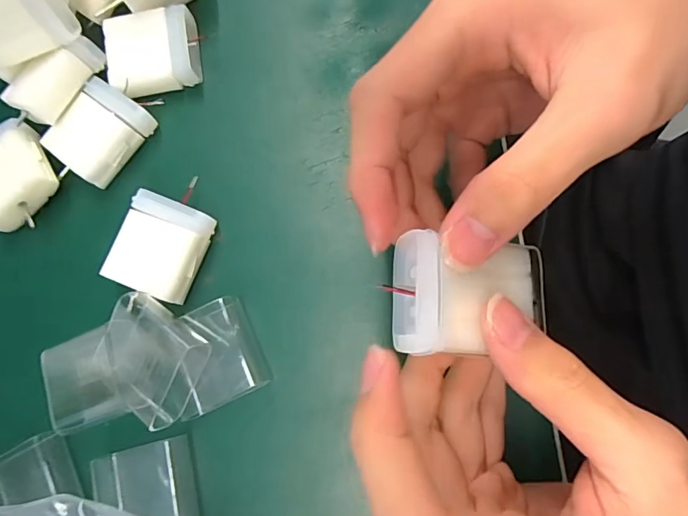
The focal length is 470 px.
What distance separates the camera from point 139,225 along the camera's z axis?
0.23 metres

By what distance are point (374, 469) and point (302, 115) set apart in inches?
7.39

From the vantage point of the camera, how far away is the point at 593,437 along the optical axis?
140mm

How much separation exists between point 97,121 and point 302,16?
12.6 cm

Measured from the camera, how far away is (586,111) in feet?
0.45

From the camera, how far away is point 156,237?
22.8cm

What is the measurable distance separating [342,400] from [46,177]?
0.19 meters

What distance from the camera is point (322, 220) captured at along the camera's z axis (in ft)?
0.78

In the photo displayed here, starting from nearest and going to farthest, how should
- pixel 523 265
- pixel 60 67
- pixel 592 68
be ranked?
pixel 592 68, pixel 523 265, pixel 60 67

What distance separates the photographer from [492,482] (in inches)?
6.40

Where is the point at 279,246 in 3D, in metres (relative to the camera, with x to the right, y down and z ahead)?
(-0.033, -0.006, 0.238)

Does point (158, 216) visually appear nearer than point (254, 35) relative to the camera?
Yes

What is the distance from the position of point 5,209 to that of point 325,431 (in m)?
0.20

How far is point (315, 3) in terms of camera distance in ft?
0.86

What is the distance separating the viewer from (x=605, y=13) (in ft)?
0.48

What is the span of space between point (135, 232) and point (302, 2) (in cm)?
15.8

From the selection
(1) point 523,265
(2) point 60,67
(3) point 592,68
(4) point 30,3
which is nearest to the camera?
(3) point 592,68

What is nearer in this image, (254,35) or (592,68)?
(592,68)

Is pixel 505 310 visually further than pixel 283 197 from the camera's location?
No

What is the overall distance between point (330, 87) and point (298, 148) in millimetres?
38

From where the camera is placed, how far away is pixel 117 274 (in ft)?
0.74

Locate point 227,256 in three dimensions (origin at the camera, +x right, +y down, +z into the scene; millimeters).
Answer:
(-60, -1, 240)

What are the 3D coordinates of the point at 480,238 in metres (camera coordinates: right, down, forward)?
(0.044, -0.006, 0.150)
